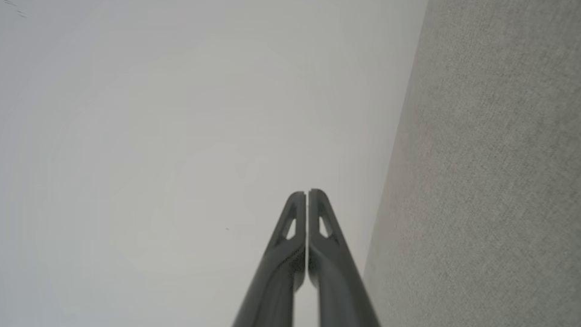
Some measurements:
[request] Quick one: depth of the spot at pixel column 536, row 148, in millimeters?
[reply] 162 mm.
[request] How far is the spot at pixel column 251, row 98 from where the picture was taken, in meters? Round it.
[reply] 0.53 m.
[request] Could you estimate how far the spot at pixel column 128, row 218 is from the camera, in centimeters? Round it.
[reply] 63 cm.
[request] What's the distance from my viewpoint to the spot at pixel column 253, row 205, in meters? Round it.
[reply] 0.63 m.
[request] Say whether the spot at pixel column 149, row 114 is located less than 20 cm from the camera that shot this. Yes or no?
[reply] No.
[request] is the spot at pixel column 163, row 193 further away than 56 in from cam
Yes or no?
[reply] No.
